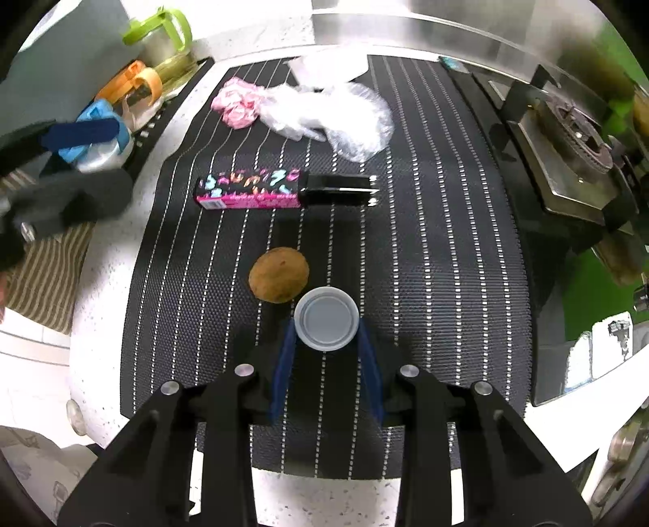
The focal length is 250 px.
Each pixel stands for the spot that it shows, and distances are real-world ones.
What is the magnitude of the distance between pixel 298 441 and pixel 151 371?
0.372 feet

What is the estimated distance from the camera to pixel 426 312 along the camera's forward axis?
0.14 m

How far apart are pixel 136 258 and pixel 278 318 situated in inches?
5.48

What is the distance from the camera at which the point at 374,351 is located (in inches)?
3.59

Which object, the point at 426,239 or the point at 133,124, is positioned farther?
the point at 133,124

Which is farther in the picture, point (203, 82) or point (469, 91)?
point (203, 82)

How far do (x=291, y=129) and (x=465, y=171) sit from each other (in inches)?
5.46

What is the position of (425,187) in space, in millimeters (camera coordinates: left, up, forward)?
(-72, 54, 163)

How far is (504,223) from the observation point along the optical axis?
5.87 inches

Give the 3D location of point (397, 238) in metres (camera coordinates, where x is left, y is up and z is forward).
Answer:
(-0.046, 0.016, 0.153)

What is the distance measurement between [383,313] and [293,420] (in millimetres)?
82

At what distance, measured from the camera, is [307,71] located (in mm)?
182

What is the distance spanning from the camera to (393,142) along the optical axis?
7.09 inches

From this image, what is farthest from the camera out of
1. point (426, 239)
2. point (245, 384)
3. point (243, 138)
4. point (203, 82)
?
point (203, 82)

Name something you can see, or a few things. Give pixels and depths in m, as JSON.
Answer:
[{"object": "small round translucent cup", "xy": [326, 318], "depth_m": 0.121}]

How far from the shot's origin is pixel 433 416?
55 millimetres

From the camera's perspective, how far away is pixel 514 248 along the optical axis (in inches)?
5.59

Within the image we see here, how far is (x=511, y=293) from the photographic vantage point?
0.13 metres
